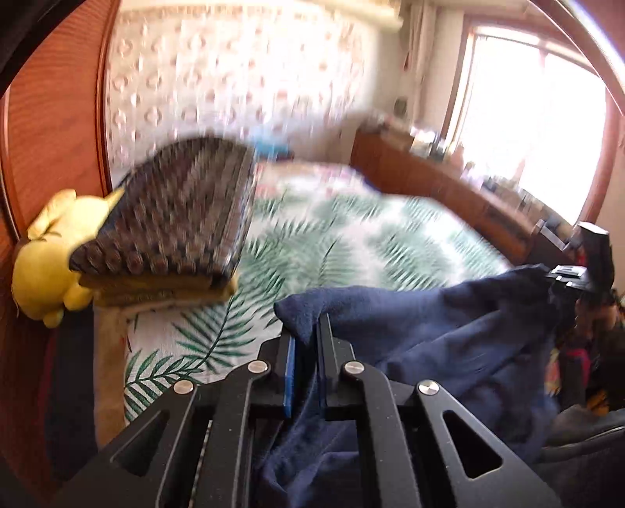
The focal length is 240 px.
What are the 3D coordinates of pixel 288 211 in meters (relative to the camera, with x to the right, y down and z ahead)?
(-0.032, -0.090, 0.413)

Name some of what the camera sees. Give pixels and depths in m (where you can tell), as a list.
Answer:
- bed [352,242]: 0.373 m
- patterned wall [234,78]: 1.445 m
- window [535,117]

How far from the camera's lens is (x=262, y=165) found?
138.2 cm

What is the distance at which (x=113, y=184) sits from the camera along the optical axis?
5.102 ft

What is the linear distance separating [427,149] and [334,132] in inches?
34.37

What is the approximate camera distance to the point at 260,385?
2.77 inches

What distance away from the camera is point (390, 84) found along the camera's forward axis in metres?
1.844

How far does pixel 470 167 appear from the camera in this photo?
132.9 centimetres

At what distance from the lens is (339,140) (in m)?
2.106

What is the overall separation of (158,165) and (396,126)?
6.330 ft

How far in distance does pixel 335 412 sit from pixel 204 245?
0.172m

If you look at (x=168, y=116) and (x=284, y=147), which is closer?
(x=168, y=116)

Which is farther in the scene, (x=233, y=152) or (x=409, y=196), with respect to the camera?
(x=409, y=196)

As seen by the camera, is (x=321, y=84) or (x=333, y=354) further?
(x=321, y=84)

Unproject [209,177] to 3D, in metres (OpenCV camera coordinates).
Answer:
(-0.134, -0.119, 0.301)

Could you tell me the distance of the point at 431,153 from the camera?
5.339ft

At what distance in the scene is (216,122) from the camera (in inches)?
64.54

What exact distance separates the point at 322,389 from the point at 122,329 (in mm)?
228
